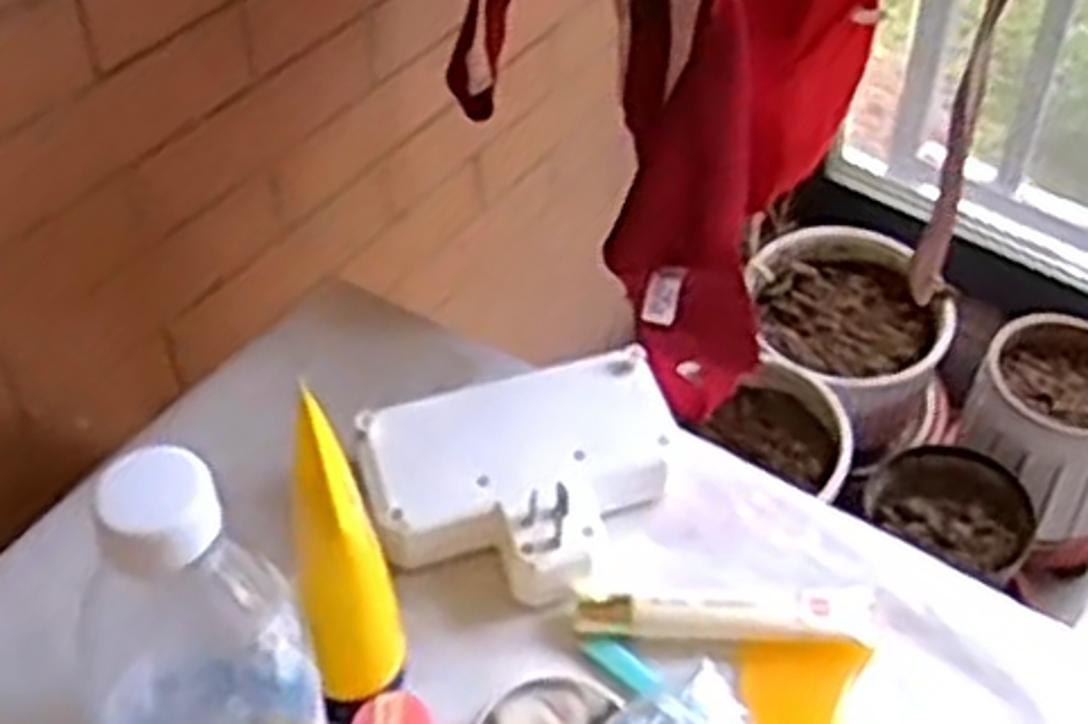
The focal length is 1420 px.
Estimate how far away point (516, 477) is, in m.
0.612
